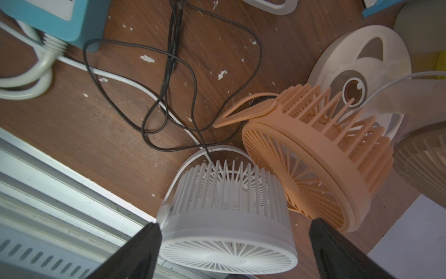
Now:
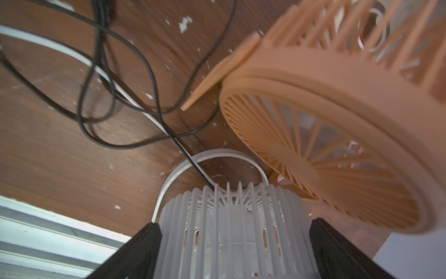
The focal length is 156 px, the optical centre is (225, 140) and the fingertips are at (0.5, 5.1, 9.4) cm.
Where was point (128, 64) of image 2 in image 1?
[180, 98]
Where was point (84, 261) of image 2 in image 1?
[121, 233]
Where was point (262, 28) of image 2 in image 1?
[274, 81]
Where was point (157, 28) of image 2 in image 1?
[203, 76]
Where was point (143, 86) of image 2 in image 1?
[187, 112]
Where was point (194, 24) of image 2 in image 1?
[228, 75]
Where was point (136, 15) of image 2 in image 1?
[191, 67]
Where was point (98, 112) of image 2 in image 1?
[154, 127]
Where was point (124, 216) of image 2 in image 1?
[156, 202]
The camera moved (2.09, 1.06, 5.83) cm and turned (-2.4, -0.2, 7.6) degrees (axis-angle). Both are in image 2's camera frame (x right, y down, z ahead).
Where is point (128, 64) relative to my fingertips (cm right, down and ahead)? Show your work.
In image 1: (180, 98)
Lens distortion: small
Corrected for the turn = (180, 98) rotated by (2.4, 0.2, -7.6) degrees = (174, 97)
Disparity in x = 174 - 128 = 46 px
Pixels from centre = 174 - 225 = -51 px
Depth = (focal length * move right - pixels from centre * move ahead) / disparity = (156 * 2.09 - (-51) * 5.83) / 46 = (326.04 - (-297.33)) / 46 = 623.37 / 46 = 13.6 cm
Right of the camera: about -8.5 cm
Down from the camera: about -6.1 cm
Offset = (right, down, depth) - fingertips = (-8.5, -6.1, 13.6) - (0.5, 5.1, 9.4) = (-9.0, -11.2, 4.2) cm
Would closing now pinch that exact spot? no
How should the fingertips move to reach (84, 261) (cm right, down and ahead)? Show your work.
In image 1: (121, 233)
Lens distortion: small
Corrected for the turn = (121, 233) rotated by (2.4, 0.2, -7.6) degrees = (137, 237)
Disparity in x = 137 - 84 = 53 px
Pixels from centre = 137 - 225 = -88 px
Depth = (focal length * move right - pixels from centre * move ahead) / disparity = (156 * 2.09 - (-88) * 5.83) / 53 = (326.04 - (-513.04)) / 53 = 839.08 / 53 = 15.8 cm
Right of the camera: about -14.4 cm
Down from the camera: about 11.5 cm
Offset = (right, down, depth) - fingertips = (-14.4, 11.5, 15.8) - (0.5, 5.1, 9.4) = (-14.9, 6.4, 6.4) cm
Would closing now pinch that exact spot? no
